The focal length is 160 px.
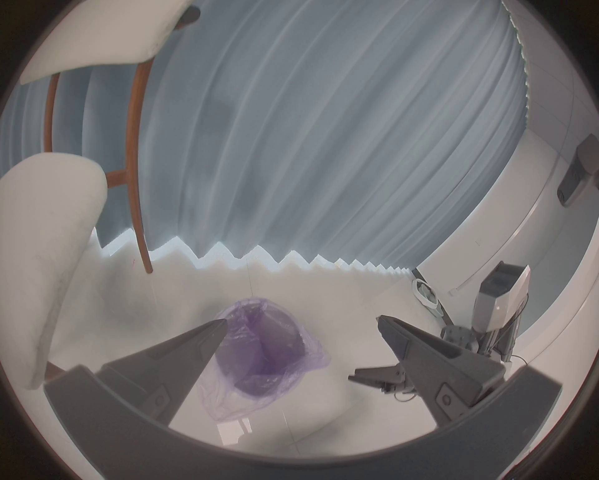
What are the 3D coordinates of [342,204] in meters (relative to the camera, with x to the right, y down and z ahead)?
(0.195, -0.166, 0.718)

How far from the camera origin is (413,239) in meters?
1.12

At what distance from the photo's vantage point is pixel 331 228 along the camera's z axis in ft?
2.57

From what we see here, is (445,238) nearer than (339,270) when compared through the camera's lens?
No

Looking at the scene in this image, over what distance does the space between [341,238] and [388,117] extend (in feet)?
2.06

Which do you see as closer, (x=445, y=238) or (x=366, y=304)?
(x=366, y=304)

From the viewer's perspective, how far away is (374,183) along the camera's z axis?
0.64m

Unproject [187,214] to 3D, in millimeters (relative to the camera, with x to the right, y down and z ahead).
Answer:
(-410, -95, 516)

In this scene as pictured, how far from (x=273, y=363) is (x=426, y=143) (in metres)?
1.00

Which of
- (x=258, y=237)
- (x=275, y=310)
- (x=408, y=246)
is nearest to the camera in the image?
(x=275, y=310)

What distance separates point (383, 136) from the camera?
1.771 ft

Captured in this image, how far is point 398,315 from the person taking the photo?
1.06m

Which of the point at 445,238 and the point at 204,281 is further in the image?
the point at 445,238

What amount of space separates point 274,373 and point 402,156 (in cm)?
85.6

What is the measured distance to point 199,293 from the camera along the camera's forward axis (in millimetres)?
525

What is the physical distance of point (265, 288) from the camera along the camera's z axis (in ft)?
2.28

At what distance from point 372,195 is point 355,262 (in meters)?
0.71

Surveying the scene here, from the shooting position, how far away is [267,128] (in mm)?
421

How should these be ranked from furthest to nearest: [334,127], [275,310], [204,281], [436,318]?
[436,318]
[204,281]
[334,127]
[275,310]

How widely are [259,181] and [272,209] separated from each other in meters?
0.15

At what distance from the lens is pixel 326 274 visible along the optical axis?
38.51 inches

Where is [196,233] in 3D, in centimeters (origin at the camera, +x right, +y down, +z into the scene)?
(-37.5, -2.5, 52.9)

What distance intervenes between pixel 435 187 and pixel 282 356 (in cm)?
115.4
